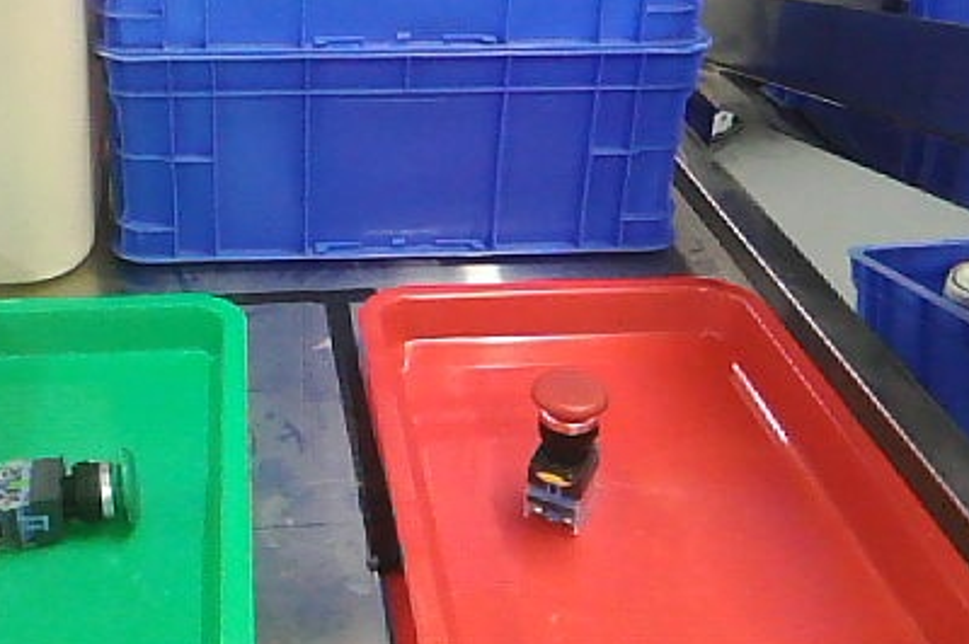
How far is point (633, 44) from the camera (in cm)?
81.2
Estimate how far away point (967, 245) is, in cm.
125.4
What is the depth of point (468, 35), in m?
0.806
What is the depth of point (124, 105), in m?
0.822
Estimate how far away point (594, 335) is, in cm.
78.2
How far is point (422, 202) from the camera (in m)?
0.860
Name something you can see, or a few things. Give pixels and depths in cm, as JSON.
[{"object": "red plastic tray", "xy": [737, 541], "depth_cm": 61.8}]
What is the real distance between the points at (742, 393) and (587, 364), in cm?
9.5
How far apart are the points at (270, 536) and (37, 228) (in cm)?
29.6
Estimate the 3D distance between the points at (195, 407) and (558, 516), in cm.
22.5
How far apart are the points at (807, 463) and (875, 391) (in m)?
0.078
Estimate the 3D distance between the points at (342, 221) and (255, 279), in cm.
7.7
